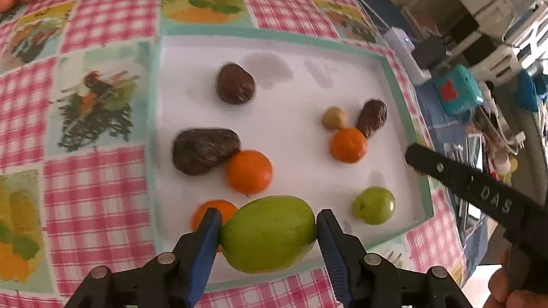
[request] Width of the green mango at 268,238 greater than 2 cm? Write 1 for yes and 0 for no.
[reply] 1
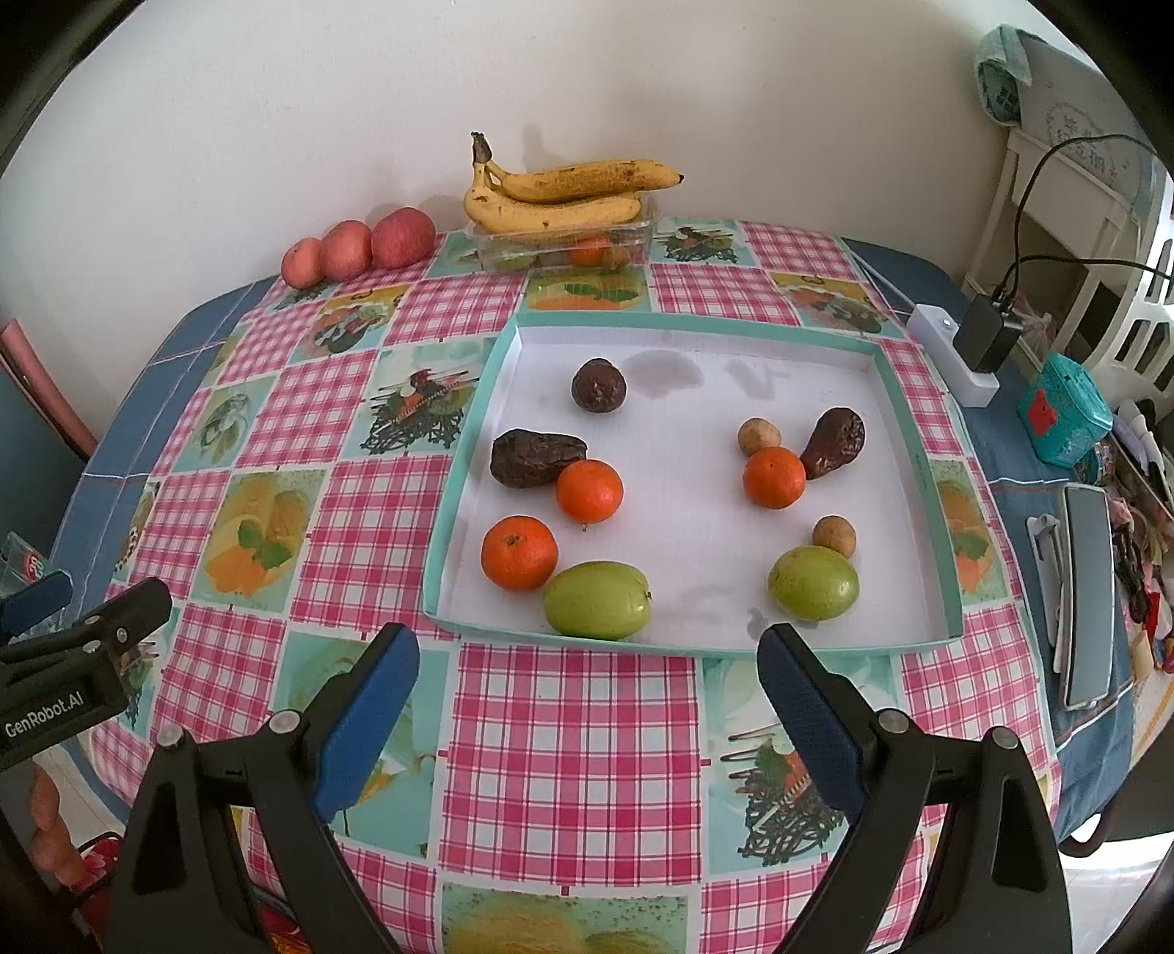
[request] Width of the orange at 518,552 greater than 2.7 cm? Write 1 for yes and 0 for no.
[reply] 1
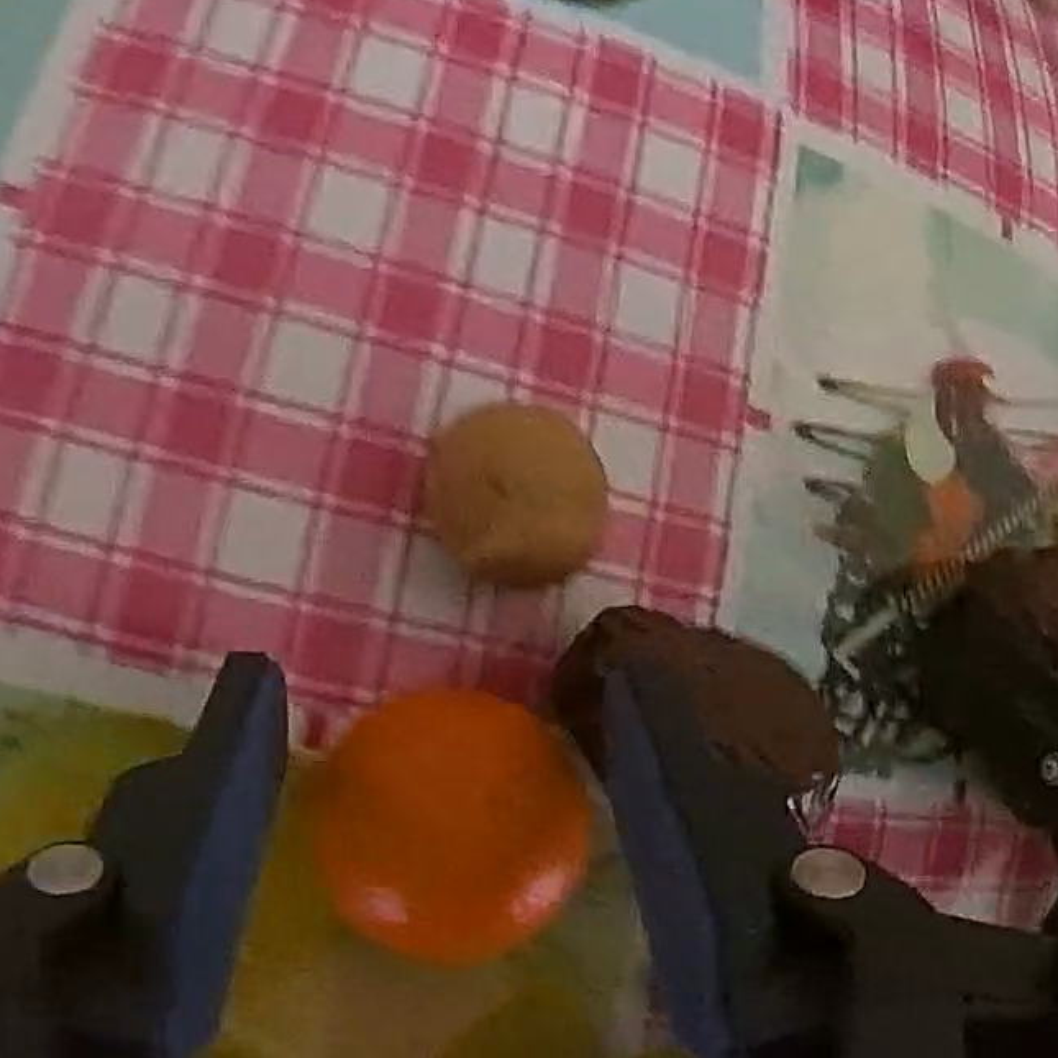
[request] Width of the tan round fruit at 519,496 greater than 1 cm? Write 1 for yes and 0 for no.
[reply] 1
